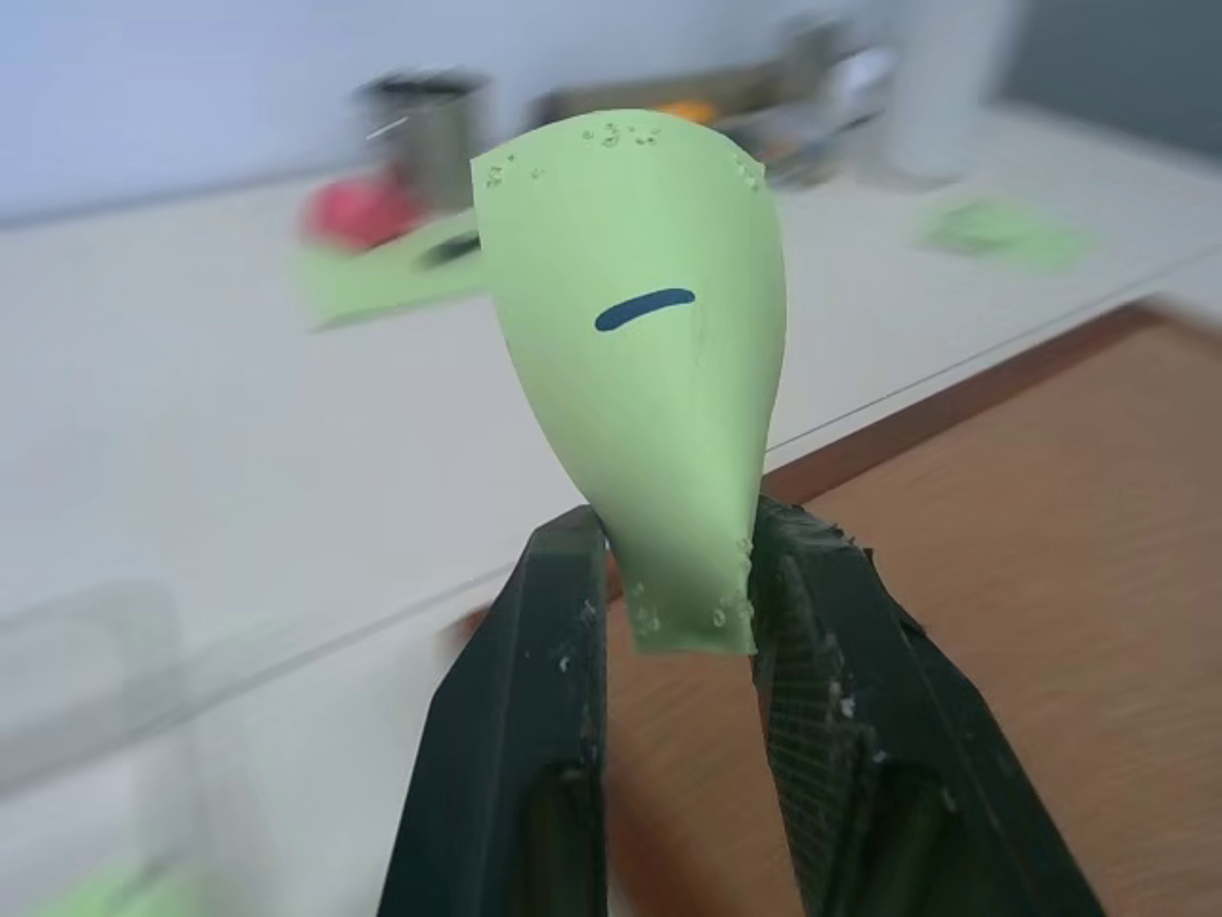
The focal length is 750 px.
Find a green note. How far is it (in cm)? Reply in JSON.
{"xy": [631, 230], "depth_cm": 9.4}
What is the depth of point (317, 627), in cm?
22.8
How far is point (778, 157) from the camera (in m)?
0.545
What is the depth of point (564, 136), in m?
0.100
